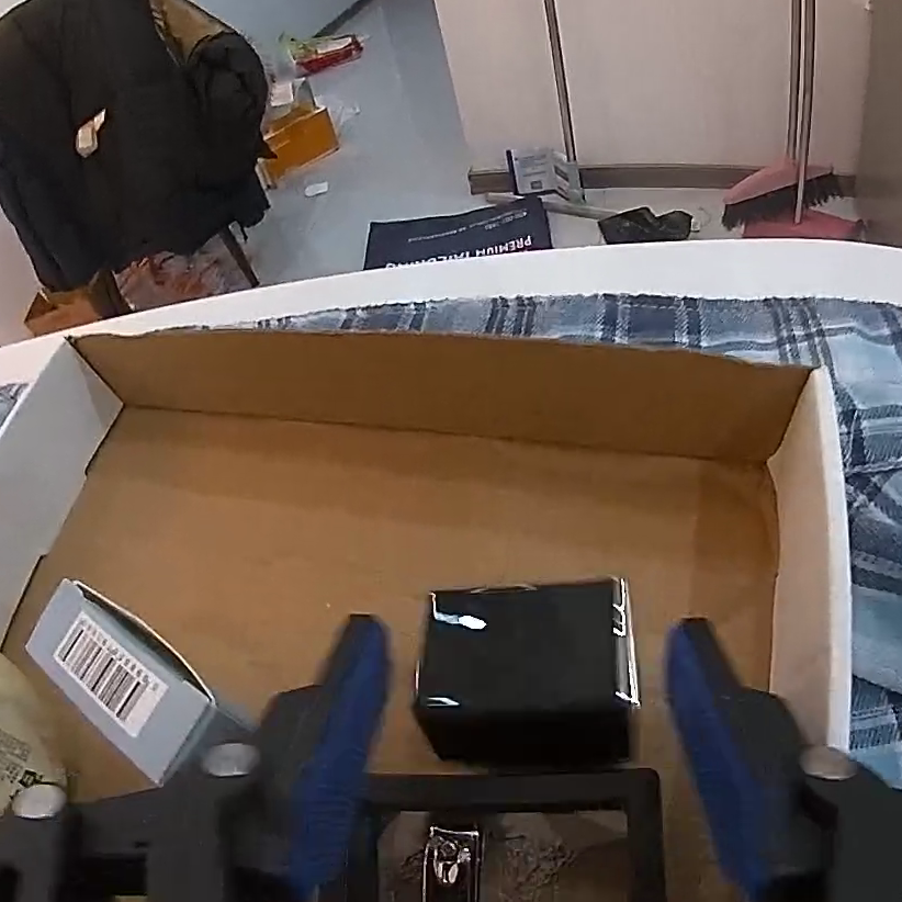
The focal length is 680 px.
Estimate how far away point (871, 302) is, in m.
0.21
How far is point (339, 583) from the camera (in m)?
0.17
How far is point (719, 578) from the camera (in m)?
0.16
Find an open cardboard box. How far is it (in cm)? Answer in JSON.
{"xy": [810, 515], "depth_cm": 13.0}
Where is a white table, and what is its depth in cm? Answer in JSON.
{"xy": [633, 270], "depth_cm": 24.1}
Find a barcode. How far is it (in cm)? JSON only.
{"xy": [123, 691], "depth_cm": 9.4}
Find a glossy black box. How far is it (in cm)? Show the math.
Pixel: (523, 679)
Opposite edges: (416, 672), (635, 672)
Apparent span = 635 - 416 = 219 px
Physical span ≈ 4.2 cm
Distance = focal length × physical span / apparent span = 680 × 4.2 / 219 = 13.0 cm
